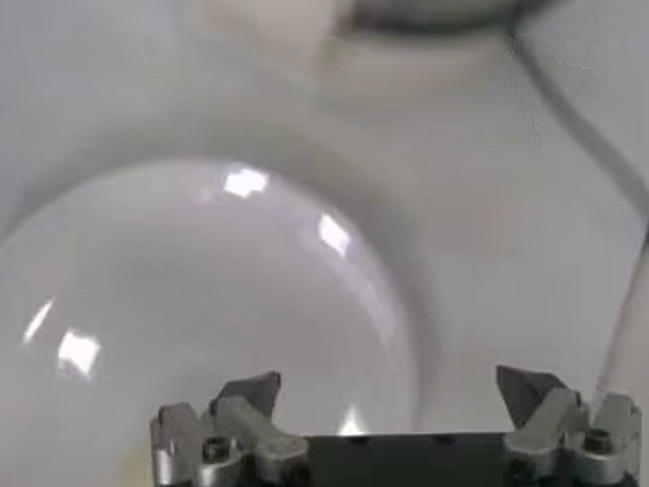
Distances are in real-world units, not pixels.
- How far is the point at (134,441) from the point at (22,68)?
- 0.276 m
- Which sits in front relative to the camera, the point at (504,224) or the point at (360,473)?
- The point at (360,473)
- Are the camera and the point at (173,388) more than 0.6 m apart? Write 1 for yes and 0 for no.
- 0
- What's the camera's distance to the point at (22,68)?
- 0.436 m
